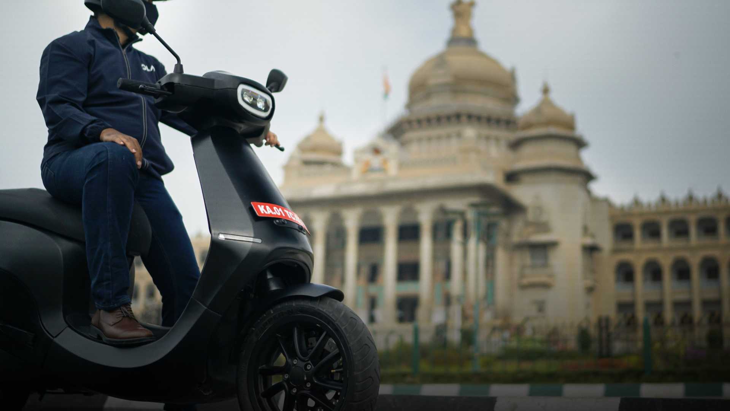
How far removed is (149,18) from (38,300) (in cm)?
125

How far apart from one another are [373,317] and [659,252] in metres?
14.9

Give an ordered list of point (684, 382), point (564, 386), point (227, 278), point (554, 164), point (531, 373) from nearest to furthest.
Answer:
point (227, 278)
point (564, 386)
point (684, 382)
point (531, 373)
point (554, 164)

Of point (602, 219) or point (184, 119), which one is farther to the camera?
point (602, 219)

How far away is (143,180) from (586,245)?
3362cm

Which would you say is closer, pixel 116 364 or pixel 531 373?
pixel 116 364

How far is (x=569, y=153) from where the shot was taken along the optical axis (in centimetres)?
3506

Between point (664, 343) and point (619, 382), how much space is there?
2669 millimetres

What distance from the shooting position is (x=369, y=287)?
116 ft

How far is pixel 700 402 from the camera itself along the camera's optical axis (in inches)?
113

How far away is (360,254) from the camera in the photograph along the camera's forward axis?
121 feet

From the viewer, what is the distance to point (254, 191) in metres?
2.61

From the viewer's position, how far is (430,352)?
15.2 meters

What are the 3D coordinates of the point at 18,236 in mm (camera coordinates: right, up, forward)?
(-1212, -108, 2682)

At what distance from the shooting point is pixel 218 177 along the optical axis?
2.63 meters

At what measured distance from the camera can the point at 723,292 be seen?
35.2 metres

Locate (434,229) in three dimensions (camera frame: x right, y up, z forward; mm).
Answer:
(3249, -1107, 35750)

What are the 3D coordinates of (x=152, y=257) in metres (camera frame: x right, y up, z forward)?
(-0.80, -0.20, 2.88)

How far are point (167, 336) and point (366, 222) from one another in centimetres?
3421

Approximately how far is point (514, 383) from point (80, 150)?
988 cm

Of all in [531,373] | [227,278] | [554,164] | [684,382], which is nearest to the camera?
[227,278]

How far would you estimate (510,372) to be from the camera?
12.5 m

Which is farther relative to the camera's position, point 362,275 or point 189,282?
point 362,275
